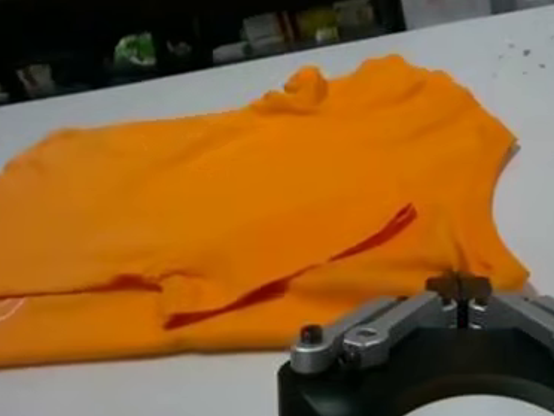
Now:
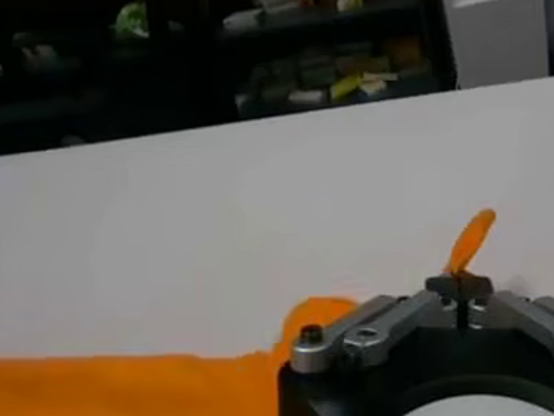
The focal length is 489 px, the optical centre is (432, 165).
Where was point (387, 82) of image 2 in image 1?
hidden
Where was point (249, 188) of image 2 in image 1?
[253, 87]
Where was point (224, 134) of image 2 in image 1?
[232, 68]
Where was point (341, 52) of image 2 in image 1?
hidden
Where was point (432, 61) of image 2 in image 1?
hidden
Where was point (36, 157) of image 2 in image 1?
[82, 95]
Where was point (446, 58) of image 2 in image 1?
hidden
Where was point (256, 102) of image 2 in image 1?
hidden
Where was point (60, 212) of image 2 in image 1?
[109, 115]
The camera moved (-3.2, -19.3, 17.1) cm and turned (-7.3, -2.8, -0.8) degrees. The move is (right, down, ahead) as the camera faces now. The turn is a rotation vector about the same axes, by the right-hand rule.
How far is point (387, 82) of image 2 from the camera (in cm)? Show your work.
Match in image 1: hidden, so can't triangulate
Depth by eye ≈ 177.3 cm
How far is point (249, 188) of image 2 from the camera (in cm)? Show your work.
Match in image 1: (253, 87)
Lens distortion: small
With the camera's turn undone = (253, 87) rotated by (7.3, 2.8, 0.8) degrees = (276, 21)
Disparity in y = 21 − 188 = -167 px
Pixels from centre = 21 − 165 = -144 px
Depth = (focal length × move down − pixels from centre × move ahead) ÷ disparity = (489 × (-19.3) − (-144) × 17.1) ÷ (-167) = (-9437.7 − (-2462.4)) ÷ (-167) = -6975.3 ÷ (-167) = 41.8 cm
